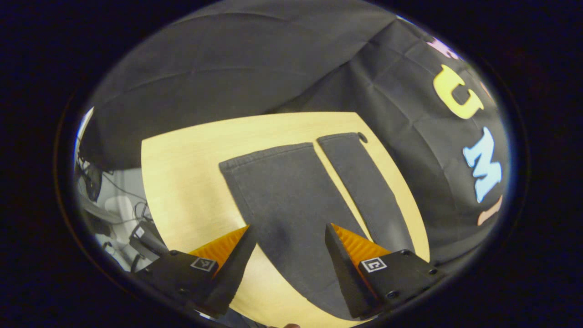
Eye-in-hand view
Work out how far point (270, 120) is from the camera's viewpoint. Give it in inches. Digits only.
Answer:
14.9
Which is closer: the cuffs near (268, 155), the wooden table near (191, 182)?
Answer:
wooden table
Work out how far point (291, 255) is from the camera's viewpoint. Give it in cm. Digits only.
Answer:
21.7
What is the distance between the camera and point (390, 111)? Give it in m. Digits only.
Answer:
0.674
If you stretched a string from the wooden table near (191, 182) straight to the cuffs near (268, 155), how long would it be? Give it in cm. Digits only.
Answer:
17.5
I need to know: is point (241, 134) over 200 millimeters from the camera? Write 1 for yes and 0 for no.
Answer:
1
